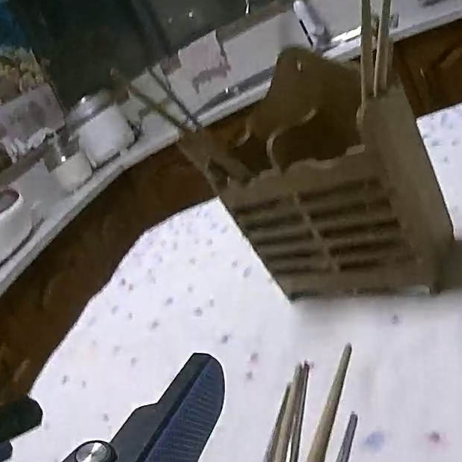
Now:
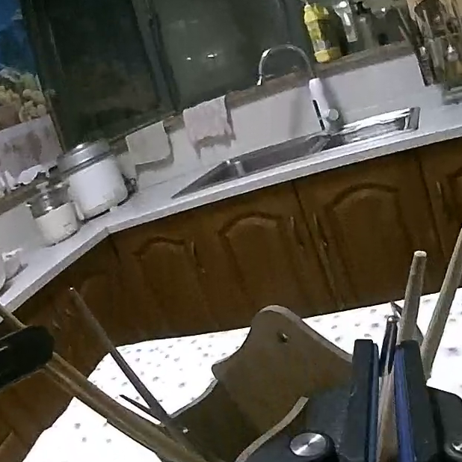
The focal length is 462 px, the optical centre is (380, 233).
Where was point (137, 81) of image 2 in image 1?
[126, 38]
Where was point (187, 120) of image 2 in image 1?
[182, 59]
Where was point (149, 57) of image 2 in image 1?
[137, 11]
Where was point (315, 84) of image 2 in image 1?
[299, 4]
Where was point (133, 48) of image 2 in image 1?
[121, 6]
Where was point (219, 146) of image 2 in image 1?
[216, 78]
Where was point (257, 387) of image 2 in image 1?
[281, 119]
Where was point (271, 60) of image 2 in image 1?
out of view
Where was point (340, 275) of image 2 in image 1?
hidden
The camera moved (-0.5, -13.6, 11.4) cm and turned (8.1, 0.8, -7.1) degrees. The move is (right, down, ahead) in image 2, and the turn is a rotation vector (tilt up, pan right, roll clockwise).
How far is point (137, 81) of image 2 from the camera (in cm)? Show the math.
Match in image 1: (126, 38)
Lens distortion: too large to triangulate
Estimated depth ≈ 188.6 cm
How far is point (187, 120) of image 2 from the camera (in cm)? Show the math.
Match in image 1: (182, 59)
Lens distortion: too large to triangulate
Estimated depth ≈ 174.3 cm
